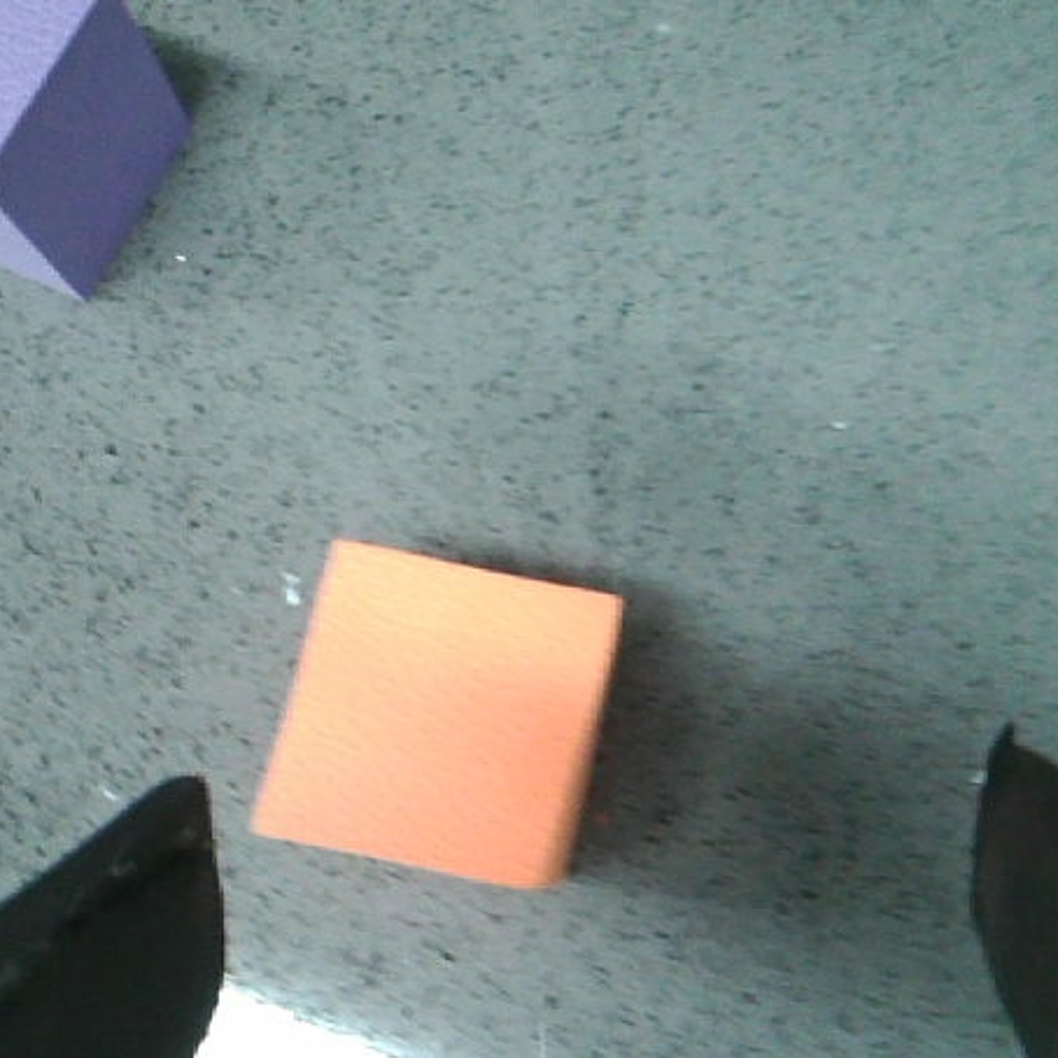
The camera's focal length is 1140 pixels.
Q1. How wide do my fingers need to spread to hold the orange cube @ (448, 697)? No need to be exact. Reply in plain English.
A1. Close to 6cm.

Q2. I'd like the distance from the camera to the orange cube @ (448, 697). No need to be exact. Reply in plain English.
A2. Maybe 22cm.

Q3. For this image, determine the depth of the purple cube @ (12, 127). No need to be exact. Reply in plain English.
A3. That's 26cm.

